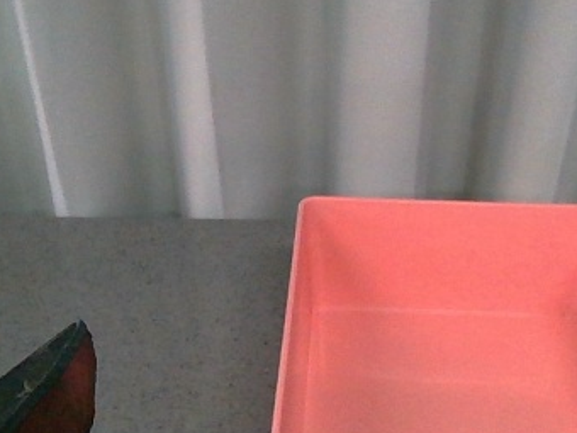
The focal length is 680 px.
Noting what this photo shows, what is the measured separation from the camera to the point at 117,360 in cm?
51.9

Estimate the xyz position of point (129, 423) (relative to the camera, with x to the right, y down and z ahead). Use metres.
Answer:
(-0.108, 0.141, 0.468)

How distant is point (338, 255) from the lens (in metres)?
0.542

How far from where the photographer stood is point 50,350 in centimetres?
9.1

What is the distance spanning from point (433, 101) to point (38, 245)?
40.2 centimetres

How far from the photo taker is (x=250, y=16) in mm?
593

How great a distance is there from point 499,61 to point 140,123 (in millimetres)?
355

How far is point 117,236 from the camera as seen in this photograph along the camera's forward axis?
0.668 meters

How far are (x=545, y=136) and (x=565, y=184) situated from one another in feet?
0.218

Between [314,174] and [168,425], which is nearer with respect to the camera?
[168,425]

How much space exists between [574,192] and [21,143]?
568 millimetres

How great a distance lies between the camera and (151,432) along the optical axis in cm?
46.0

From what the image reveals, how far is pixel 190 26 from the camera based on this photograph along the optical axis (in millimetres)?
588

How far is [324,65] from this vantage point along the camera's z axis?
2.081 ft

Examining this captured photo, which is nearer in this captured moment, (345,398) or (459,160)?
(345,398)

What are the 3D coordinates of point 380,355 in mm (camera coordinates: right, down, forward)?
(70, 105, 514)

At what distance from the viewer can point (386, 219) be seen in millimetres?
522

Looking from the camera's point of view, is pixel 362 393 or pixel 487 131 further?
pixel 487 131

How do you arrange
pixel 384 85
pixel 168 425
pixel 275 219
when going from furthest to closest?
pixel 275 219 → pixel 384 85 → pixel 168 425

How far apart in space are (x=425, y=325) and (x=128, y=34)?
1.234 ft

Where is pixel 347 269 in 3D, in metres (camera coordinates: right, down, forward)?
(0.047, 0.042, 0.547)

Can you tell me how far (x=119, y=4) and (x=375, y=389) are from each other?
40.5 centimetres

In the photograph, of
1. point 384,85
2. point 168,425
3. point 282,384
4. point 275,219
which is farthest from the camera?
point 275,219
